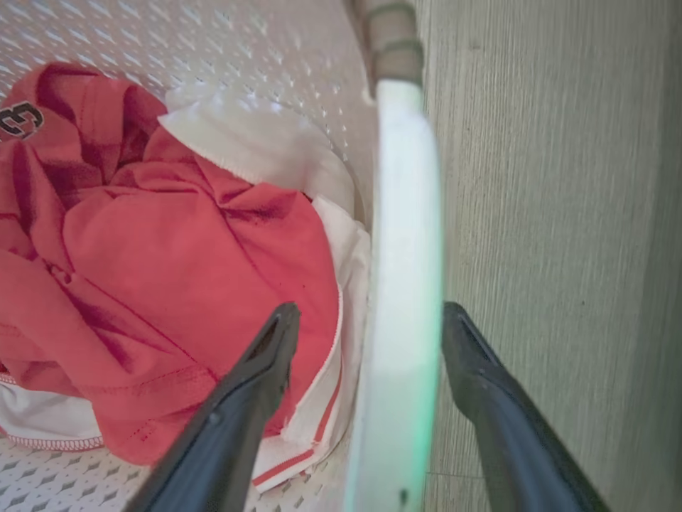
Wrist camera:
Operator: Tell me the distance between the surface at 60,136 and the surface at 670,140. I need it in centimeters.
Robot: 33.1 centimeters
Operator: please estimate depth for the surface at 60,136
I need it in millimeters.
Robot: 182 millimeters
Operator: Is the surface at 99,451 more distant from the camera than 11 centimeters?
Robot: yep
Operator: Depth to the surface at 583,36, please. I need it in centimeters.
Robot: 19.3 centimeters
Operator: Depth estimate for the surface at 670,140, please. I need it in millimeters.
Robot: 180 millimeters
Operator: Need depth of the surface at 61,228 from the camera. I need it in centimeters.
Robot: 18.7 centimeters
